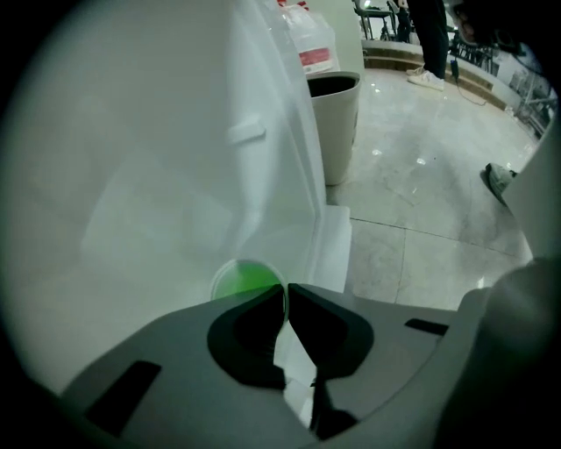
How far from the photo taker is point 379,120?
0.326 m

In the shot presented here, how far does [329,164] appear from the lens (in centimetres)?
24.1

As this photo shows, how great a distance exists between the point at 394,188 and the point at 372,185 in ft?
0.166

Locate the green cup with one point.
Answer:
[244,282]

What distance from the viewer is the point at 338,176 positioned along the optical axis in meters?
0.274

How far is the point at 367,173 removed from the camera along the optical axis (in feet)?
0.917

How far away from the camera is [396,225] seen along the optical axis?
21.7 centimetres

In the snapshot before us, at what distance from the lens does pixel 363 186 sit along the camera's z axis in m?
0.273

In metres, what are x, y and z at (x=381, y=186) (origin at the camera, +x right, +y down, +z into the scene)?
(0.233, -0.083, 0.256)

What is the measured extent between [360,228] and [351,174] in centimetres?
14.1

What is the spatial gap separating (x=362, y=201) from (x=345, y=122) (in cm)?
16.6

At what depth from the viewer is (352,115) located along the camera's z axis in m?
0.158

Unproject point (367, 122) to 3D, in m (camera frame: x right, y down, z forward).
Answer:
(0.301, -0.345, 0.341)

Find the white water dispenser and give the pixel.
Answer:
(159, 176)

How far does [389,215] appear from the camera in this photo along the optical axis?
230mm

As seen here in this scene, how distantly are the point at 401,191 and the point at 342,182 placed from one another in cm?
14.2
